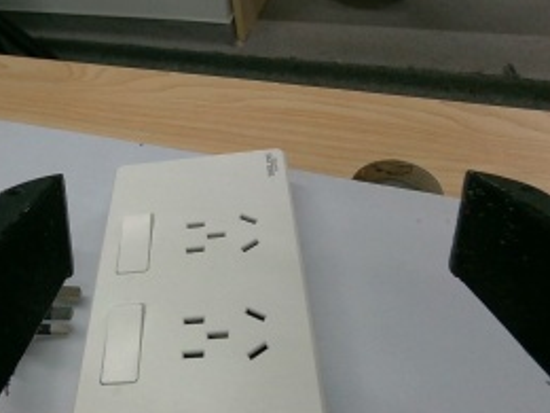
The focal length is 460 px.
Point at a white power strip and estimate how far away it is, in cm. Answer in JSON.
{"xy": [202, 348], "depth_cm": 16.5}
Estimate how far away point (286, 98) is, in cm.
32.9
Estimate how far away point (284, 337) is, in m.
0.16
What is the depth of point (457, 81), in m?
1.24
